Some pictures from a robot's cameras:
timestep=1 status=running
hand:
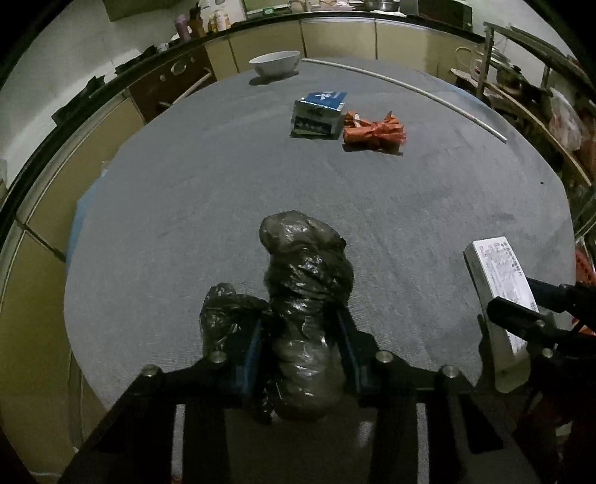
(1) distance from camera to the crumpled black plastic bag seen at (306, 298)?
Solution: 4.3 inches
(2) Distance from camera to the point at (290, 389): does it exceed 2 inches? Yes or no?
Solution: yes
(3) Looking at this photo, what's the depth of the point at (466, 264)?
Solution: 5.7 inches
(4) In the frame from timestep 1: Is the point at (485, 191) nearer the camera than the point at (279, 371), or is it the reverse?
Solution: the point at (279, 371)
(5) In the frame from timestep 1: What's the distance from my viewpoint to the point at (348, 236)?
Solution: 6.9 inches
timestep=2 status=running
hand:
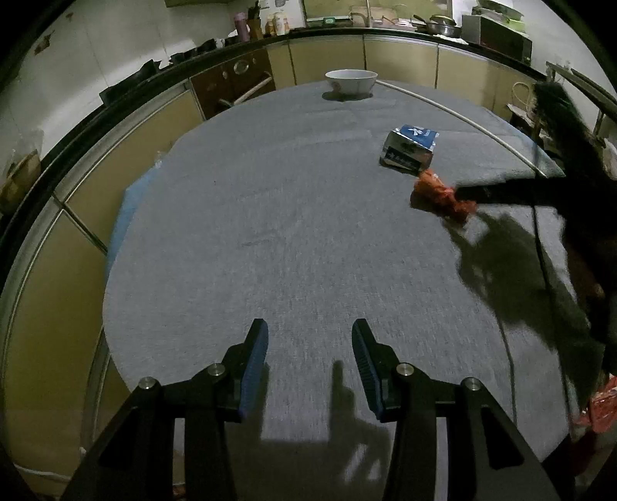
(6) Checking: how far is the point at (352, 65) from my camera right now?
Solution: 38.0 inches
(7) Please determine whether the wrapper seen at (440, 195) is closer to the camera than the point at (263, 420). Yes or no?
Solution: no
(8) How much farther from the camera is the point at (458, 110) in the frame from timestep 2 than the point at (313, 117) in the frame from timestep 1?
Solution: 5.6 inches
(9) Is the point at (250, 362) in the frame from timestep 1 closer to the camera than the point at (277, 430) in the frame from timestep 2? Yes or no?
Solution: yes
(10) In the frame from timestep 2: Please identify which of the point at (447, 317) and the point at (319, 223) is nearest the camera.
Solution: the point at (447, 317)
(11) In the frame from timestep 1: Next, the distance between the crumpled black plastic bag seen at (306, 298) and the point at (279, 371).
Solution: 1.5 inches
